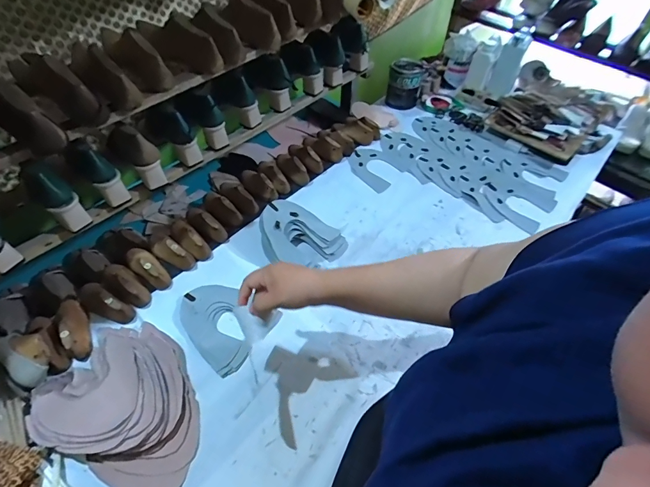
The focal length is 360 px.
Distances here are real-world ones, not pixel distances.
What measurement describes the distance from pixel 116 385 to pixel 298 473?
341 mm

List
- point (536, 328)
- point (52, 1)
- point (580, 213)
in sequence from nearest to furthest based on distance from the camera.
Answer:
point (536, 328)
point (52, 1)
point (580, 213)

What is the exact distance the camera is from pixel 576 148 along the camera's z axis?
1.026m

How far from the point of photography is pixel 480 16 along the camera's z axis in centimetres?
136.6

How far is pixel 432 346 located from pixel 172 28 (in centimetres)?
81.4

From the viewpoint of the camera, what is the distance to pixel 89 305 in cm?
72.5

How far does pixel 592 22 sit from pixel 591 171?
0.694 meters

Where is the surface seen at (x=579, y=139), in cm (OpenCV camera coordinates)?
(74.7, -30.7, 104.3)

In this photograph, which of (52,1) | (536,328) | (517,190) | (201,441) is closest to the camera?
(536,328)

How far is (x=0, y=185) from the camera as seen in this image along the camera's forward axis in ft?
2.902

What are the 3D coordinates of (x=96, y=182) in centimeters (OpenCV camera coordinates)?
(-47.8, -12.8, 74.5)

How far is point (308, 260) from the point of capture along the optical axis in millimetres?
790

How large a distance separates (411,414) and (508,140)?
0.996 m

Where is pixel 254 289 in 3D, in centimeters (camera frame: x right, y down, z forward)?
(-10.5, 6.9, 52.9)

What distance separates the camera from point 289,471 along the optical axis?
573 mm

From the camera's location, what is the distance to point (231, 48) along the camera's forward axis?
0.744m

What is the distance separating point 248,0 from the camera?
0.773 metres

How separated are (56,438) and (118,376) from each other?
11.3 cm

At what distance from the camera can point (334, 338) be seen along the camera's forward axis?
0.717 metres

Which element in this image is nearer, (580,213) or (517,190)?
(517,190)

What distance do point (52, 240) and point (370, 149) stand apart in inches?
31.69

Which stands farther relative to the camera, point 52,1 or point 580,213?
point 580,213
